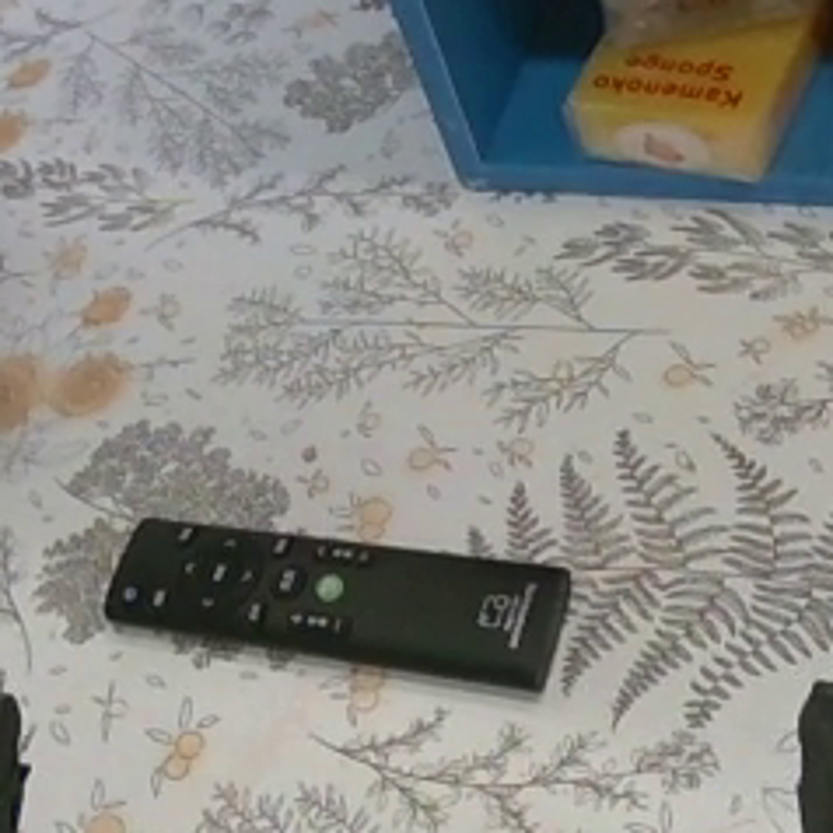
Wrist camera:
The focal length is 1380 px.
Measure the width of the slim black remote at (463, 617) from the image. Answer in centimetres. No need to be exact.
approx. 4 cm
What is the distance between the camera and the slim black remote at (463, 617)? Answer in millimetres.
approx. 406 mm
